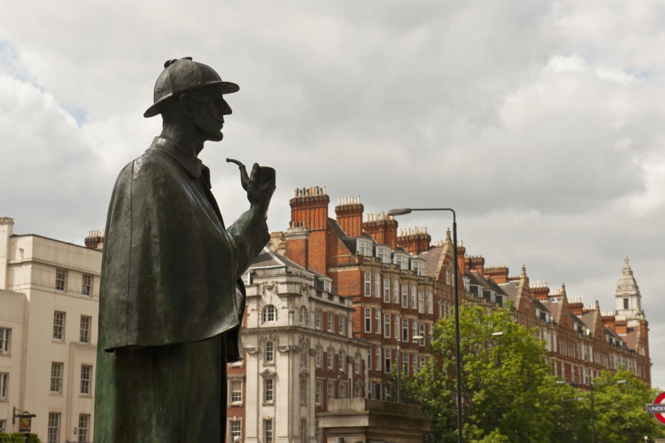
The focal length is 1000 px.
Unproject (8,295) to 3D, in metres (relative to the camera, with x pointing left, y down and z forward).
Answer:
(16.07, 3.69, 49.56)

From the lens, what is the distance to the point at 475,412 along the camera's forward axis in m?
66.5

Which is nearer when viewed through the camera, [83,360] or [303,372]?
[83,360]

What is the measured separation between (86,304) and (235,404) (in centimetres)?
1556

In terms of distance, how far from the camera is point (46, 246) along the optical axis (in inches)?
2052

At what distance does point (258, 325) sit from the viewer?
66.6 meters

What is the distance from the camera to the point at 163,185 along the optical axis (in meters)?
5.16

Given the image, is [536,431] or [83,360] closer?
[83,360]

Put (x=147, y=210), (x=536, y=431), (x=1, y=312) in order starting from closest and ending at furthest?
1. (x=147, y=210)
2. (x=1, y=312)
3. (x=536, y=431)

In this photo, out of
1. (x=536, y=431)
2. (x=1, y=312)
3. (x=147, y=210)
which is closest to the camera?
(x=147, y=210)

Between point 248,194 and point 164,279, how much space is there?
0.90 meters

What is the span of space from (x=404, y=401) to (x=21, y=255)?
94.5 feet

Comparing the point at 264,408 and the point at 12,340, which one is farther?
the point at 264,408

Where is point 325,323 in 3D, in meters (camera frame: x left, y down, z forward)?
(0.46, 7.17, 70.12)

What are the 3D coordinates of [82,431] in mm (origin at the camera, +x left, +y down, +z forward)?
(13069, 11003, 52281)

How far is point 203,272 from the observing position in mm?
5129

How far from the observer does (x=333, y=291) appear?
76812 mm

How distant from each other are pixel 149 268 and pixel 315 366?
207 feet

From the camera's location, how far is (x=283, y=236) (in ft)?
252

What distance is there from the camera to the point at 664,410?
14.6 metres

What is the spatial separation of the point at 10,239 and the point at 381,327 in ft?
110

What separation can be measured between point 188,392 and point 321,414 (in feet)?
76.5

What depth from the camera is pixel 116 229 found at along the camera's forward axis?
5168 mm
